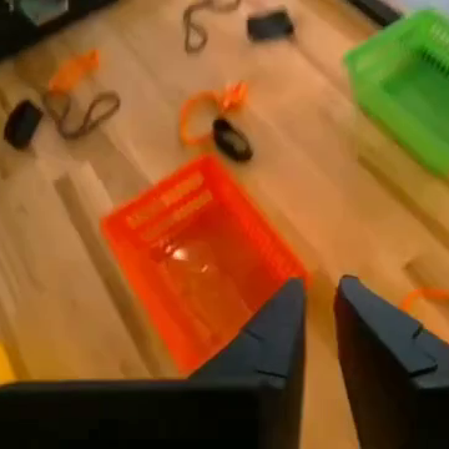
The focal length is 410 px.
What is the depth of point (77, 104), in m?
0.47
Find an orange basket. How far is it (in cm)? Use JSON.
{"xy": [207, 261], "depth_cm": 36.8}
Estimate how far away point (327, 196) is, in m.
0.39
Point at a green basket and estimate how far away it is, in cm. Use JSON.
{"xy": [440, 87], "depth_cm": 42.4}
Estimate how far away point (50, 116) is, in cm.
46.8
